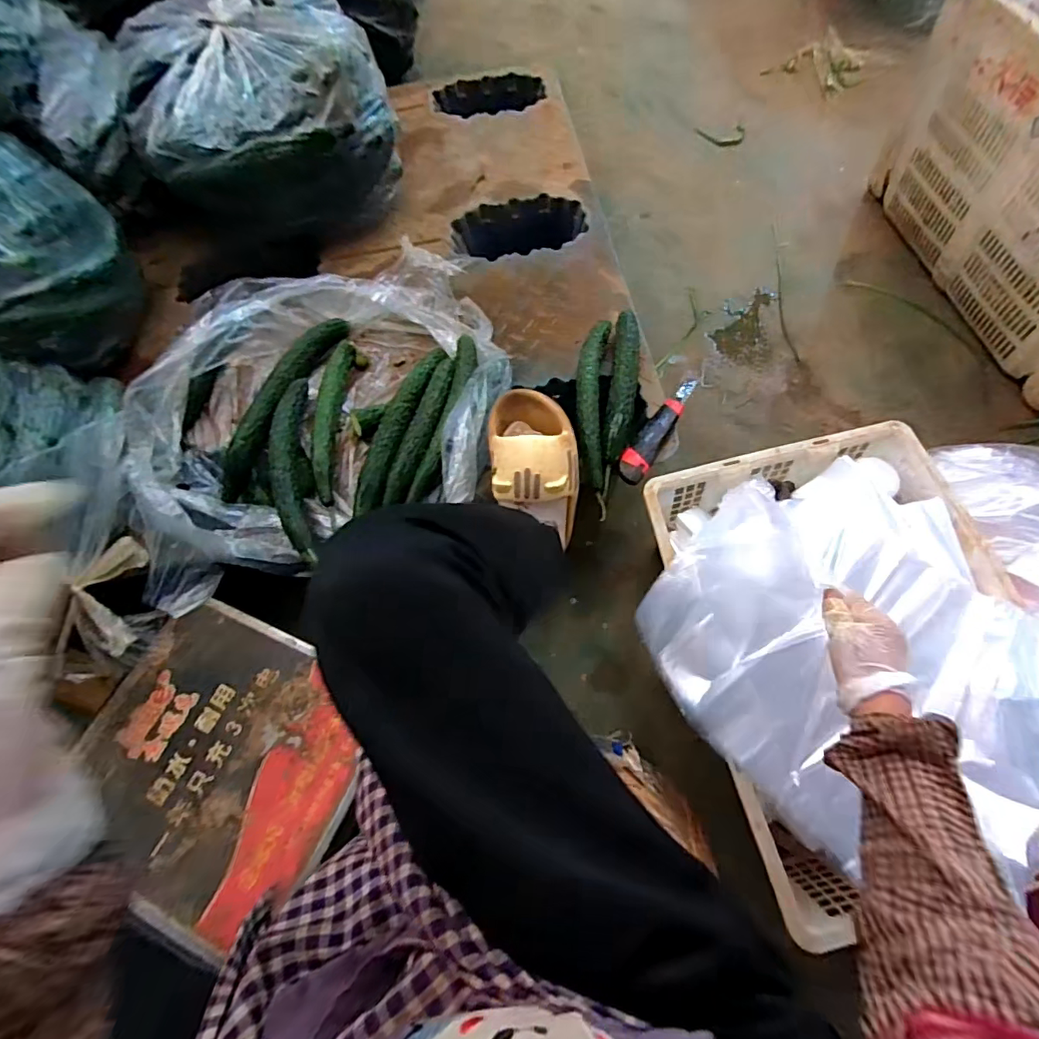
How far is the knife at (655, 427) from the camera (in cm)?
70.1
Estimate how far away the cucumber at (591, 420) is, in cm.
71.4
